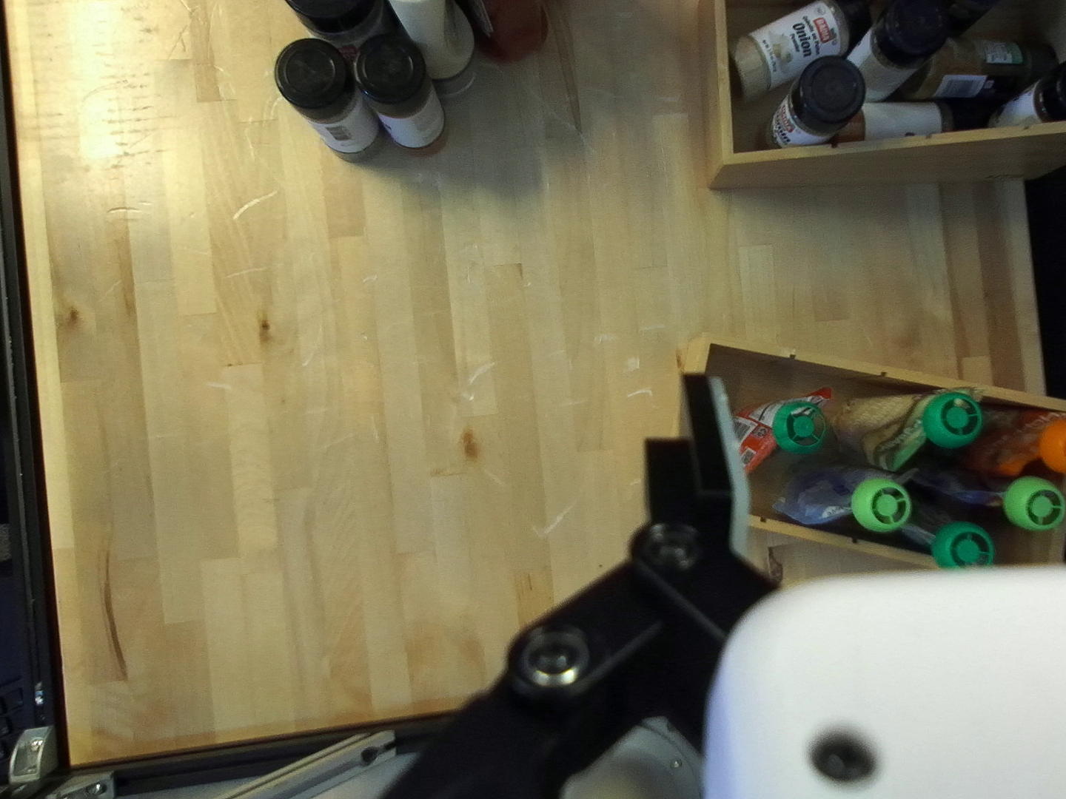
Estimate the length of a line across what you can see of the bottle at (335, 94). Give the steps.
Actual span ≈ 3.9 cm
Opposite edges: (308, 120), (353, 79)
Span in the image = √((353 − 308)² + (120 − 79)²) = 61 px
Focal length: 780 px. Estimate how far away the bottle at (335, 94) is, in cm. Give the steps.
Depth = focal length × actual span / span in the image = 780 × 3.9 / 61 = 49.9 cm
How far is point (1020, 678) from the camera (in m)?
0.075
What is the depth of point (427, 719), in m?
0.577
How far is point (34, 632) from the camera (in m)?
0.557
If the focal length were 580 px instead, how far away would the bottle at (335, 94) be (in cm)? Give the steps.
Depth = focal length × actual span / span in the image = 580 × 3.9 / 61 = 37.1 cm
